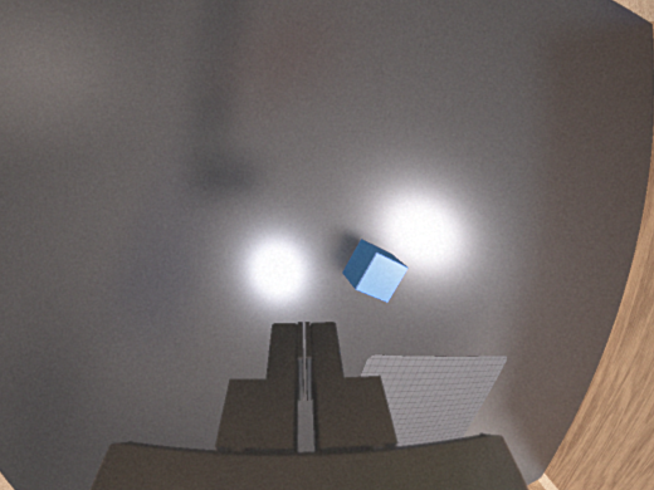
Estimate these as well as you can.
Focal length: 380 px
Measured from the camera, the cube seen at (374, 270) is 0.32 meters away.
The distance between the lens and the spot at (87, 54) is 0.22 meters.
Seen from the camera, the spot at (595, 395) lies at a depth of 0.62 meters.
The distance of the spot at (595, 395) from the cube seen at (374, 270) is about 0.68 meters.
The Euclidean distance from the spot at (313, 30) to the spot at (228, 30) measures 0.07 meters.
